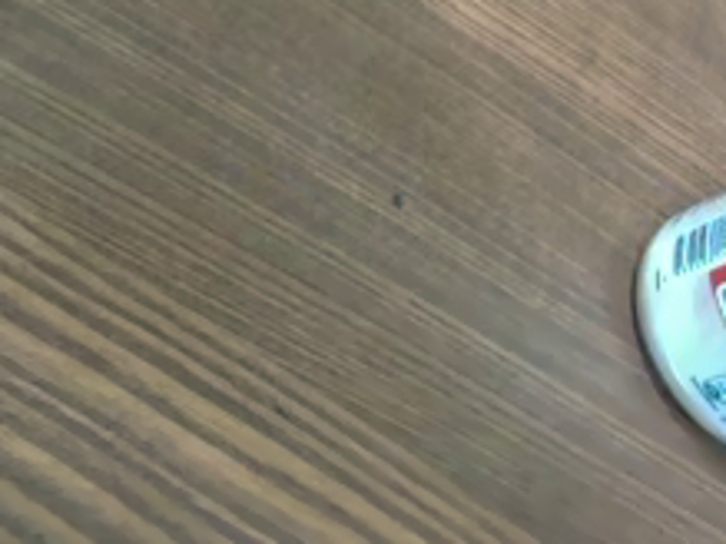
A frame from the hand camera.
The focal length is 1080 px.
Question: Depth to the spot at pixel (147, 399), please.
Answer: 21.1 centimeters

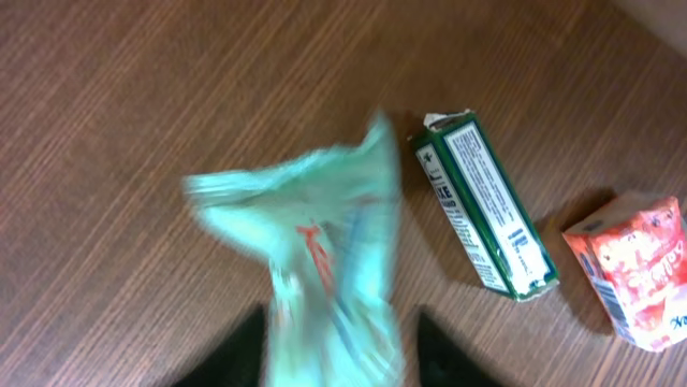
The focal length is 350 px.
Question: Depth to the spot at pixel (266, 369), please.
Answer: 18.1 centimeters

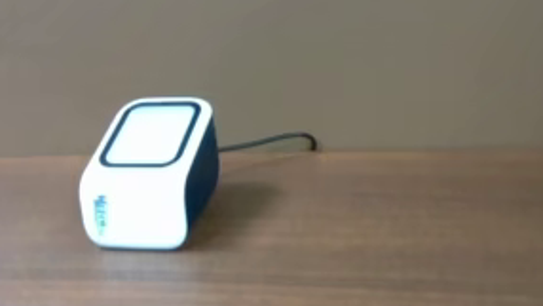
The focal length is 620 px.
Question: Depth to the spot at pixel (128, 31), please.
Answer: 63.5 centimeters

